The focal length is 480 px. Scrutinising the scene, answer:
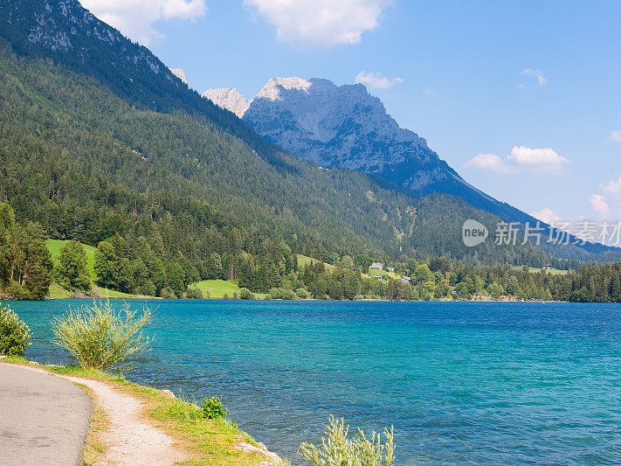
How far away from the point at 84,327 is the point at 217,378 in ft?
39.4

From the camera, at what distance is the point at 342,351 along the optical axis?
206 ft

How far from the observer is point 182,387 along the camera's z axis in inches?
1383

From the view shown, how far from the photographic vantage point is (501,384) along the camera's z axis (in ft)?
137

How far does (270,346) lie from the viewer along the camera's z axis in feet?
212

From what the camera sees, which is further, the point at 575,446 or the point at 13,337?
the point at 13,337

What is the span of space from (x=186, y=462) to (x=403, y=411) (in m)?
18.8

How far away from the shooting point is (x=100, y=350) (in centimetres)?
3440

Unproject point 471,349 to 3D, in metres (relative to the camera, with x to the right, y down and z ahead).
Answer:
(22.81, 16.56, 68.49)

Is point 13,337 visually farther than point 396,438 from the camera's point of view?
Yes

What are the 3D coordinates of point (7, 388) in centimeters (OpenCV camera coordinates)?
(-1465, 753, 2311)

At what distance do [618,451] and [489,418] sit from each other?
720 cm

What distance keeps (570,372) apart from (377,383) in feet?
73.9

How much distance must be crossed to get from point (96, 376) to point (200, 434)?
1620 cm

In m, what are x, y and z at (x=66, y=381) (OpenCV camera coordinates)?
(-13.76, 8.40, 27.02)

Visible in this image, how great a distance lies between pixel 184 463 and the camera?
49.5ft

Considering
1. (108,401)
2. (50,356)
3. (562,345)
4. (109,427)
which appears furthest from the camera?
(562,345)

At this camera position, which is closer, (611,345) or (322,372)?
(322,372)

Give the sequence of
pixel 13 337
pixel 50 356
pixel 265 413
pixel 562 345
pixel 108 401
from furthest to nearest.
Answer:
pixel 562 345 > pixel 50 356 > pixel 13 337 > pixel 265 413 > pixel 108 401

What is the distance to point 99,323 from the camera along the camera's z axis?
33123mm

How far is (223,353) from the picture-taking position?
5603cm

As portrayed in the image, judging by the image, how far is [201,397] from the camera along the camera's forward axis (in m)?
31.9

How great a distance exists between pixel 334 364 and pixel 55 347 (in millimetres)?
30752
